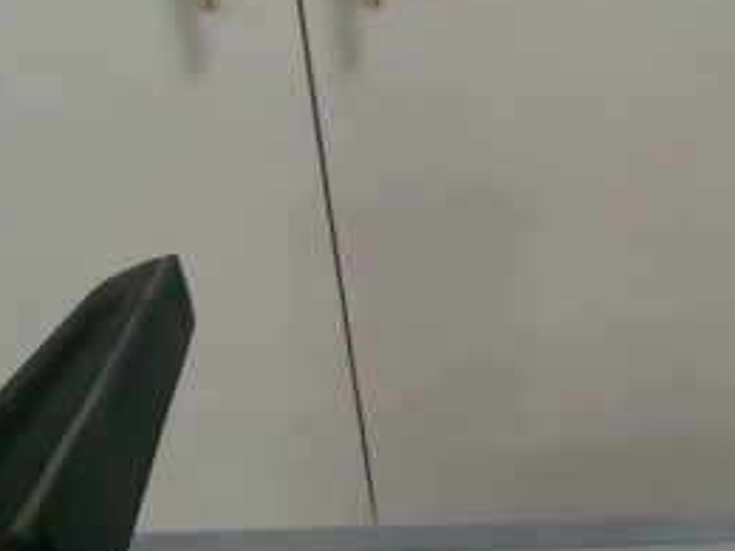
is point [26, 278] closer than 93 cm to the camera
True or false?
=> true
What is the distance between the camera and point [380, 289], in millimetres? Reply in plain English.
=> The z-distance from the camera to point [380, 289] is 567 mm.
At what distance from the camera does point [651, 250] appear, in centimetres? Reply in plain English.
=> Point [651, 250] lies at roughly 54.1 cm from the camera.
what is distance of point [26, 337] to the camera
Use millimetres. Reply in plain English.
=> From the lens, point [26, 337] is about 604 mm away.
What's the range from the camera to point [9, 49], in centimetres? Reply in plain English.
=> Point [9, 49] sits 48.4 cm from the camera.
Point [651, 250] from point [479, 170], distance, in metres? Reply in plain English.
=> The distance from point [651, 250] to point [479, 170] is 0.120 m.
